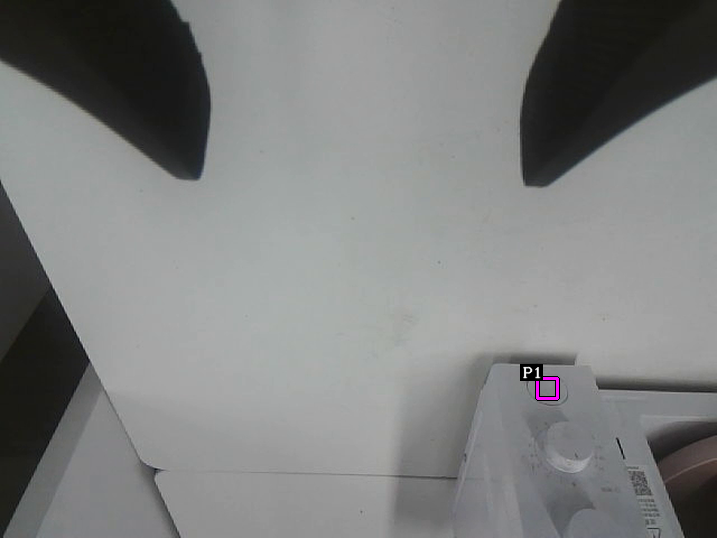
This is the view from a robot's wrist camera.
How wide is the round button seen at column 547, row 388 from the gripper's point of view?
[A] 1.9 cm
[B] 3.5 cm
[B]
